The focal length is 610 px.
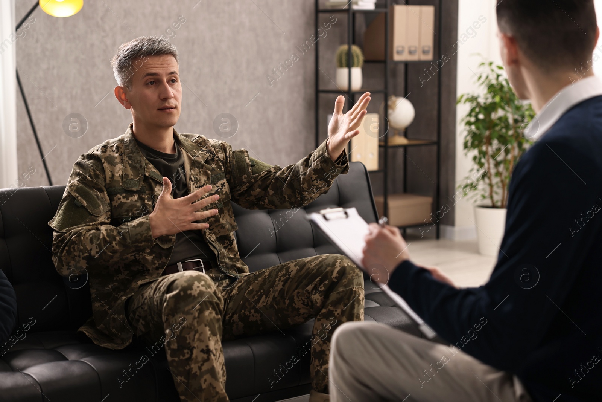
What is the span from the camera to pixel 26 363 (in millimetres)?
1573

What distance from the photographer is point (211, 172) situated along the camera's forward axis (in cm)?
203

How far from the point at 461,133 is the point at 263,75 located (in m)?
1.60

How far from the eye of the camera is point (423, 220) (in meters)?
4.88

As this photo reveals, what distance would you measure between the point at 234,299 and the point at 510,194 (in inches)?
43.1

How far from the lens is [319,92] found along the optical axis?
445 centimetres

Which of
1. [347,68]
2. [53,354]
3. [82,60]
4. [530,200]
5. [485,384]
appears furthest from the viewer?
[347,68]

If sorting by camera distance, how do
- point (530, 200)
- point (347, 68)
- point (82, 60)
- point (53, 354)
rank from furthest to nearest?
1. point (347, 68)
2. point (82, 60)
3. point (53, 354)
4. point (530, 200)

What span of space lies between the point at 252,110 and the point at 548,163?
11.5ft

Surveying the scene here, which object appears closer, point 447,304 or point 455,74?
point 447,304

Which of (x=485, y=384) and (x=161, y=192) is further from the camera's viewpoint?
(x=161, y=192)

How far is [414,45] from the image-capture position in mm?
4562

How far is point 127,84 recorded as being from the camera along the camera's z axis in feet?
6.53

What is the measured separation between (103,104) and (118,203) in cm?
206

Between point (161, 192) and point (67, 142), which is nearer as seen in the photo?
point (161, 192)

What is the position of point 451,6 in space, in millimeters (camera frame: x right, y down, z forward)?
(1150, -1485, 4641)

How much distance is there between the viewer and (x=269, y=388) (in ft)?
5.70

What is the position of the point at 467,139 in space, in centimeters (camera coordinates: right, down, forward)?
(125, -46, 458)

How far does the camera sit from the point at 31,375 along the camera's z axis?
148cm

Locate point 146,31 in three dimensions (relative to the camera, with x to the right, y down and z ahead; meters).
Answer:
(-0.96, -1.05, 3.78)

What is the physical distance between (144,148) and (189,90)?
2086 mm

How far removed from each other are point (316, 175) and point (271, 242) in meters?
0.38

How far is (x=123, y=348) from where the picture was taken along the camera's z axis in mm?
1709
